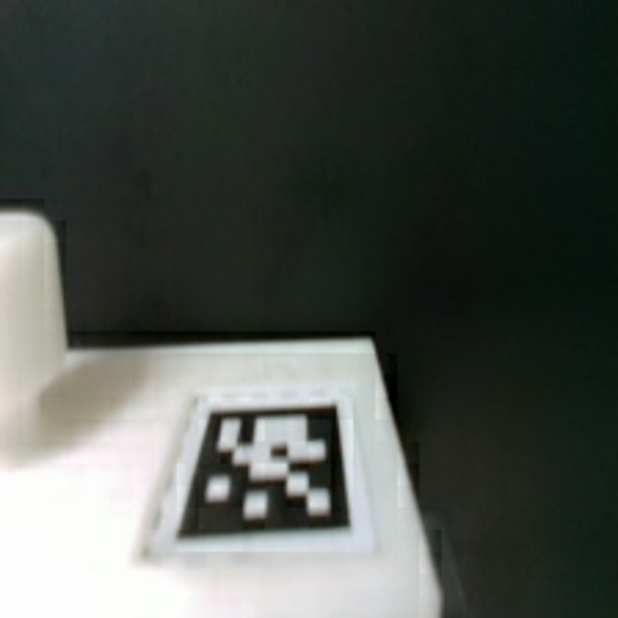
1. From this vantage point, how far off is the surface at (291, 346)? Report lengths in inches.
3.4 in
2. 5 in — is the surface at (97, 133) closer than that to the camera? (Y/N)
Y
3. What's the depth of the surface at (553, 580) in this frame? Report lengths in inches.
3.8 in
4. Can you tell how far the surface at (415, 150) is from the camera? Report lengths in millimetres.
82 mm
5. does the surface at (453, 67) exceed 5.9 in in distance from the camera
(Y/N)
N
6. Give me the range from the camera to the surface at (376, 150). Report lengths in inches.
3.2 in
